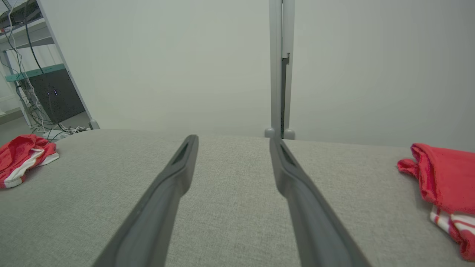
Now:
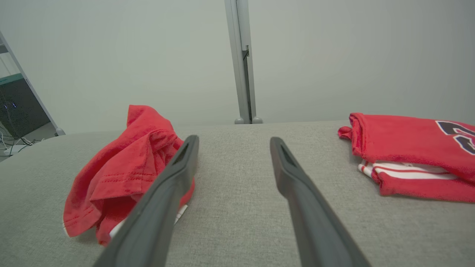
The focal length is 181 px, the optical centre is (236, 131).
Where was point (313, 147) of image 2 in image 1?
[369, 181]
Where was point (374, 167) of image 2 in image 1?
[454, 221]
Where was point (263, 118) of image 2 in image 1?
[296, 131]
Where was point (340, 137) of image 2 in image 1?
[401, 171]
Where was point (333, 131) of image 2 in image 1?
[390, 161]
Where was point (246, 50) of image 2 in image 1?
[287, 58]
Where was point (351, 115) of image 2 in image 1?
[414, 146]
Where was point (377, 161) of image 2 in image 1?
[455, 212]
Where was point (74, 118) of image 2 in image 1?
[107, 111]
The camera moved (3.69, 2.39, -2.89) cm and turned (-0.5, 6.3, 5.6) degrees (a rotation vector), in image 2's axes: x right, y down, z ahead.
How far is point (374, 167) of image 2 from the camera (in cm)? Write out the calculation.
In image 1: (454, 221)
Lens distortion: too large to triangulate
Estimated depth ≈ 21.8 cm
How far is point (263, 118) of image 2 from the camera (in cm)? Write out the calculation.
In image 1: (296, 131)
Lens distortion: small
With the camera's turn undone = (296, 131) rotated by (0.5, -6.3, -5.6) degrees = (274, 125)
Disparity in x = 274 - 263 = 11 px
Pixels from centre = 274 - 236 = 38 px
Depth = (focal length * move right - pixels from centre * move ahead) / disparity = (181 * 3.69 - 38 * (-2.89)) / 11 = (667.89 - (-109.82)) / 11 = 777.71 / 11 = 70.7 cm
